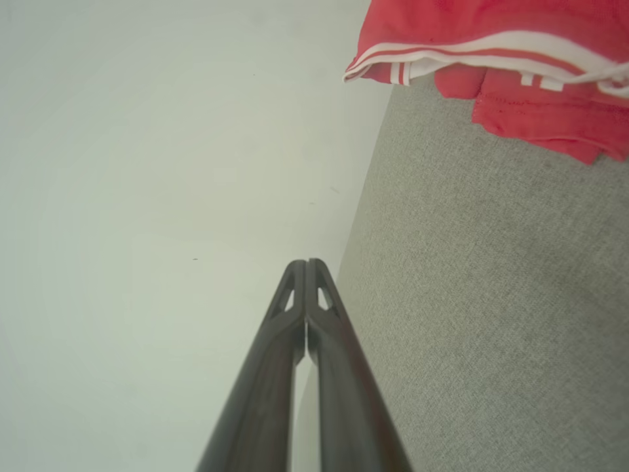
How far off is the surface at x=188, y=111 from whoever took this picture? (Unit: cm)

about 51.4 centimetres

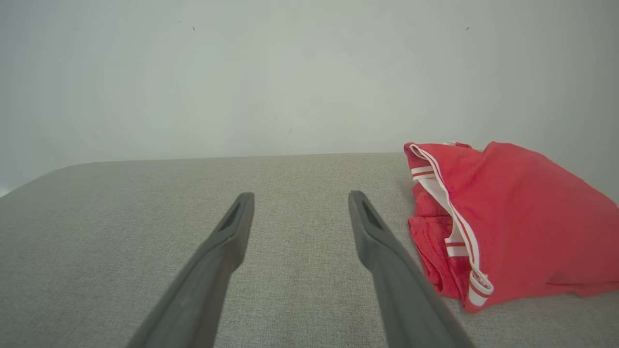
How far off is the surface at x=487, y=37 from whoever took this picture? (Unit: cm)

about 45.6 centimetres

